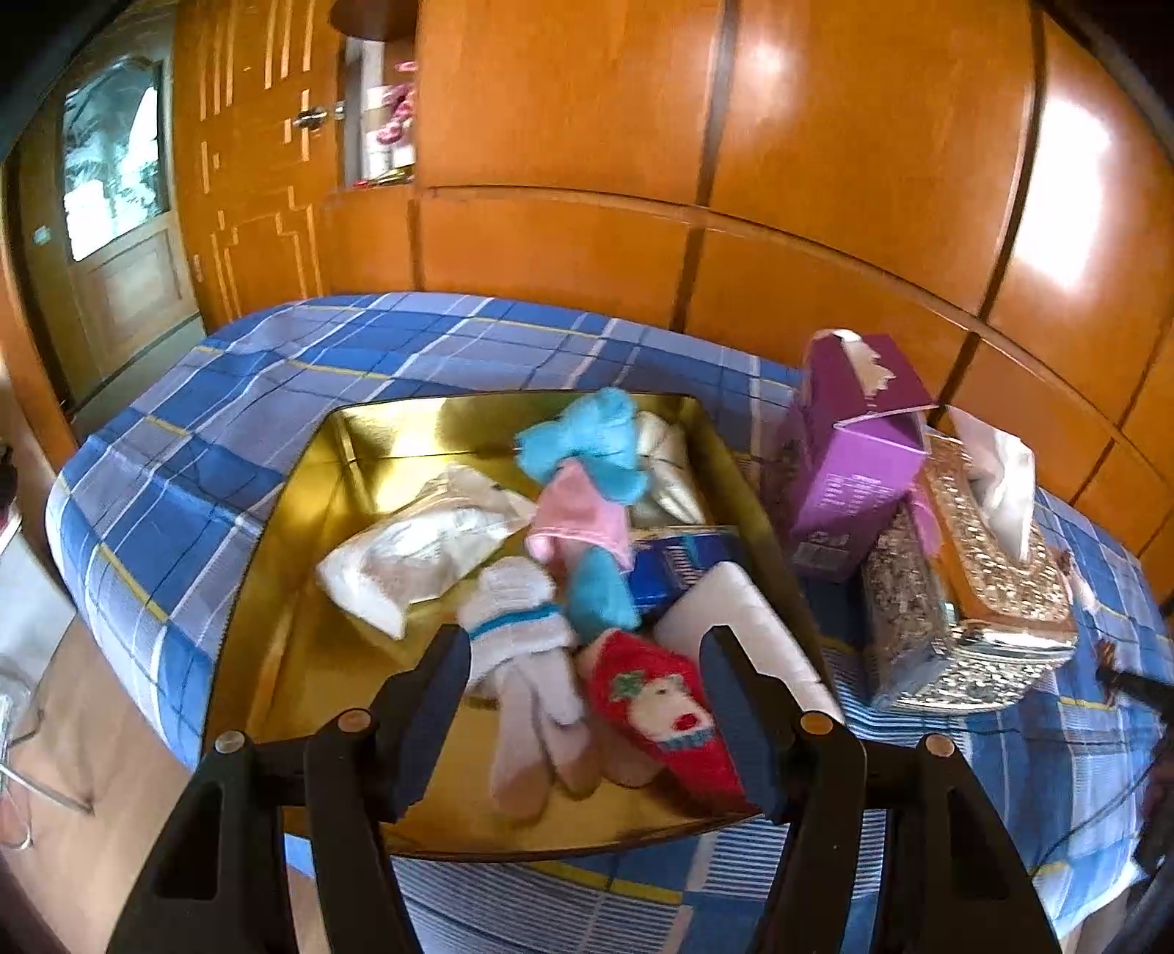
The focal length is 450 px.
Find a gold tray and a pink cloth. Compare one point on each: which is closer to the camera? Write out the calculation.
Gold tray: at (299, 660), depth ≈ 20.4 cm
Pink cloth: at (572, 511), depth ≈ 22.4 cm
Comparison: 20.4 < 22.4
Closer: gold tray
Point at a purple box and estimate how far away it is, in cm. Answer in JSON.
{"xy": [853, 422], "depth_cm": 18.9}
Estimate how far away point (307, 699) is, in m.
0.190
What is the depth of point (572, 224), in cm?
46.9
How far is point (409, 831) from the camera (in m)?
0.154
